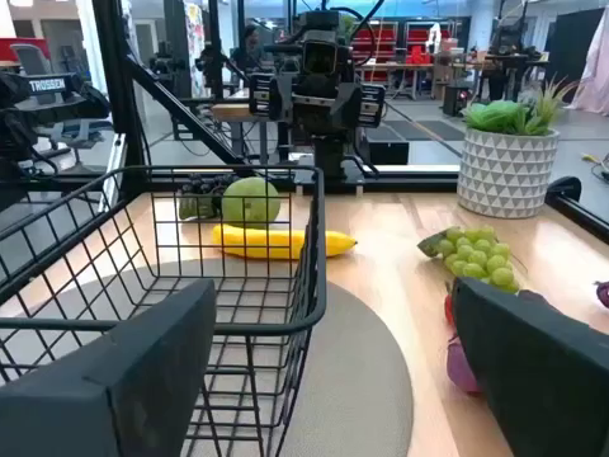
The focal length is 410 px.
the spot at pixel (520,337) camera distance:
0.08 metres
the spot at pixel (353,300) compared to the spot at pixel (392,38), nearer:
the spot at pixel (353,300)
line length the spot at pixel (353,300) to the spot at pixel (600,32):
6.25 metres
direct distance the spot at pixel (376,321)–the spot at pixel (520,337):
0.32 metres
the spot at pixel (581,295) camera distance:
0.43 metres
